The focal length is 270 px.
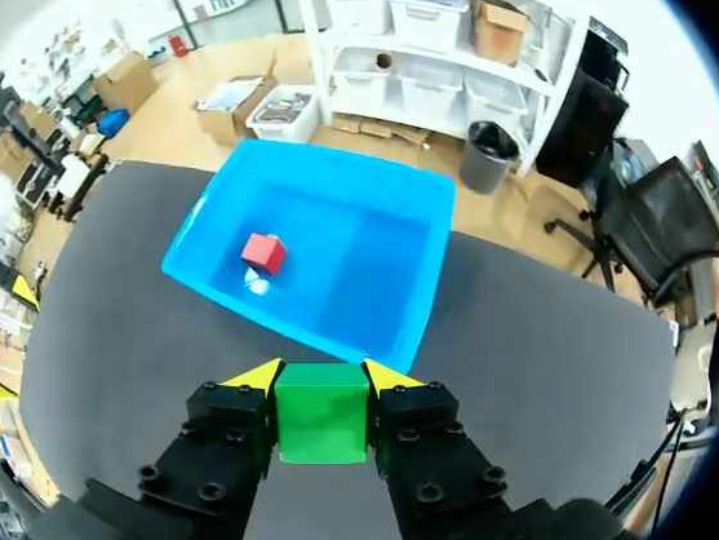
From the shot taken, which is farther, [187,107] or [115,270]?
[187,107]

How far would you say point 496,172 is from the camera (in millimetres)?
1021

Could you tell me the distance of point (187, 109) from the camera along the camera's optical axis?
150.0cm

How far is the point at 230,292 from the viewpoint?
0.260 metres

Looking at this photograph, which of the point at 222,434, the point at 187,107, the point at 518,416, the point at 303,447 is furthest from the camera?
the point at 187,107

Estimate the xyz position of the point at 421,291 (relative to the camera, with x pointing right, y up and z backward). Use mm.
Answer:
(42, -14, -182)

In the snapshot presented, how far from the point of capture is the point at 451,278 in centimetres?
26.0

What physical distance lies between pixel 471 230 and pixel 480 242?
928 mm

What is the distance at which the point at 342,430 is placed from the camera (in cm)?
8.6

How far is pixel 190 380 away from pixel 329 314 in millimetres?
163

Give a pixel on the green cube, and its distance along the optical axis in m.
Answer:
(319, 412), 0.086 m

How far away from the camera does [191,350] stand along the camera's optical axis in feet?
0.775

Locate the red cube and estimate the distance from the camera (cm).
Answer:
(263, 252), 24.3 cm

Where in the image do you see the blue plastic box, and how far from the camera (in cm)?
[382, 194], 26.6 cm

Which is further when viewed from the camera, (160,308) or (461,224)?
(461,224)

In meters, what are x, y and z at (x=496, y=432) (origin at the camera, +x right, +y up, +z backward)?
(0.131, -0.150, -0.198)

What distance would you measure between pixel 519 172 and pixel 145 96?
324.4 centimetres

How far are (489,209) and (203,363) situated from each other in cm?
125.7

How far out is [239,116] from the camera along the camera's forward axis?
3.828ft

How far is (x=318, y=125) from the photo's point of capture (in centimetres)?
139.8
